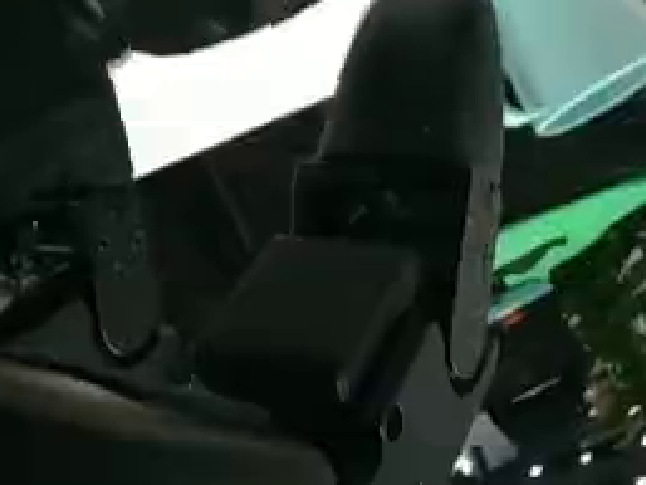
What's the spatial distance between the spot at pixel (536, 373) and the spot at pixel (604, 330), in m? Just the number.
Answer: 0.59
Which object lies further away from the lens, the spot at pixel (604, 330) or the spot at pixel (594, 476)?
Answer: spot at pixel (594, 476)
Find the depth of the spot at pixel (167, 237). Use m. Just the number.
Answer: 0.86
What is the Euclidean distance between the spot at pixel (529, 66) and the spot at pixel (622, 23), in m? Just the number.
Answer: 0.05
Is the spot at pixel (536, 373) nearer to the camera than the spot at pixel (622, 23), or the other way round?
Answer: spot at pixel (622, 23)
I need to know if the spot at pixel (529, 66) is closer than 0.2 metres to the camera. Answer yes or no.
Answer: No.
